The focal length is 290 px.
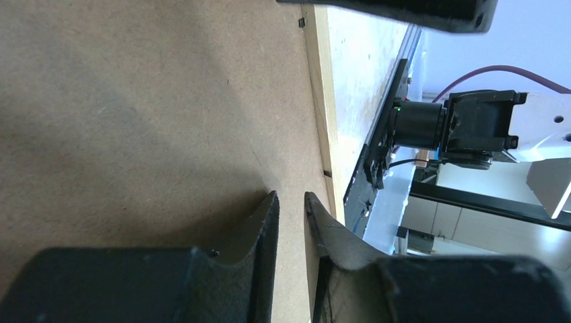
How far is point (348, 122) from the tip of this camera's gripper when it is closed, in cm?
14.2

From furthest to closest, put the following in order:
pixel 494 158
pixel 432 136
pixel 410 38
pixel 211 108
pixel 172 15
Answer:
pixel 410 38
pixel 432 136
pixel 494 158
pixel 211 108
pixel 172 15

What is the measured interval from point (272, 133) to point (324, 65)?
57mm

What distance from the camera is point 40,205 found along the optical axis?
0.063m

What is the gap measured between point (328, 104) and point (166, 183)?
0.121 m

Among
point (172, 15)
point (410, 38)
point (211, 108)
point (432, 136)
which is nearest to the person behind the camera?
point (172, 15)

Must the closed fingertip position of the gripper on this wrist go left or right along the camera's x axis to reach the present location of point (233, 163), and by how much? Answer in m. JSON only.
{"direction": "left", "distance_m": 0.023}

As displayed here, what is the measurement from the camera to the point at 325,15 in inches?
6.28

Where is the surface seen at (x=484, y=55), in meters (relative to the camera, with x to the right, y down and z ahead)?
(0.395, -0.216, 0.585)

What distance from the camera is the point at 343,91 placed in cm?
24.1

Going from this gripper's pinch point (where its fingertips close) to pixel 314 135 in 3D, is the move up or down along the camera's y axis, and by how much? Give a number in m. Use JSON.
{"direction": "up", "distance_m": 0.036}

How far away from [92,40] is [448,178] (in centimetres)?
480.5

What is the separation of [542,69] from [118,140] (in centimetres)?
73.6

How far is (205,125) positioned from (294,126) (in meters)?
0.068

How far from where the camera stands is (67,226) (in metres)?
0.069

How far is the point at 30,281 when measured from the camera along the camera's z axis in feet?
0.104

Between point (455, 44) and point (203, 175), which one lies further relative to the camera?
point (455, 44)

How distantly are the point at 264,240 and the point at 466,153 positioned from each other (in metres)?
0.313

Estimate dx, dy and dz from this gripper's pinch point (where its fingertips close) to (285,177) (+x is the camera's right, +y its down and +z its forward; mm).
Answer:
(-3, -10, 15)

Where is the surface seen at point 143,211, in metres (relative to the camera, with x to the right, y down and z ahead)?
(-0.044, 0.015, 0.086)

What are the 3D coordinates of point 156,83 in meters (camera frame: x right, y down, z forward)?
(-0.039, -0.022, 0.083)

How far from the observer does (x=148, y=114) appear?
0.083 metres

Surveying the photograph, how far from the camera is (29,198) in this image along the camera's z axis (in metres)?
0.062

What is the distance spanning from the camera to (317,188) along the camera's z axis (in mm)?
214

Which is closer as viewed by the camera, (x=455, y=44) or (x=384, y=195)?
(x=384, y=195)

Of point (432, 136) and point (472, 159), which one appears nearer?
point (472, 159)

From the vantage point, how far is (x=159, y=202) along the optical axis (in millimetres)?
91
